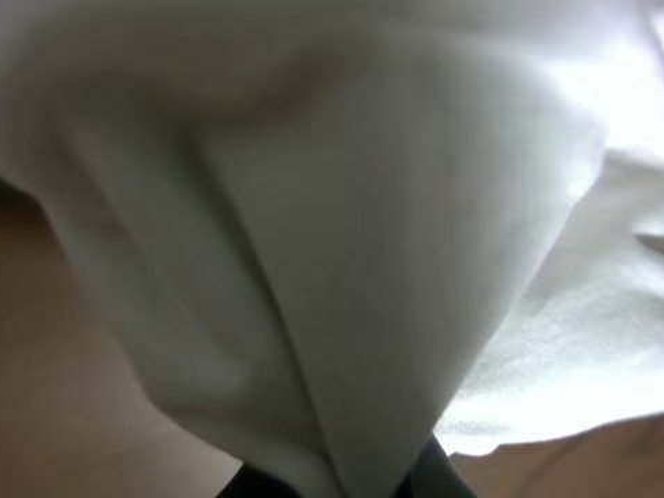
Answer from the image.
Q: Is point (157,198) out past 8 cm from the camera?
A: yes
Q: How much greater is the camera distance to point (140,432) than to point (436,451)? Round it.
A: By about 6 cm.
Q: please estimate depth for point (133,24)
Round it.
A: 10 cm from the camera.
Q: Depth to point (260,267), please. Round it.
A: 12 cm or so.
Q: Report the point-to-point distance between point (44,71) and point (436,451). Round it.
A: I get 11 cm.
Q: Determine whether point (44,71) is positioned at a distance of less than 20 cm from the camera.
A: yes
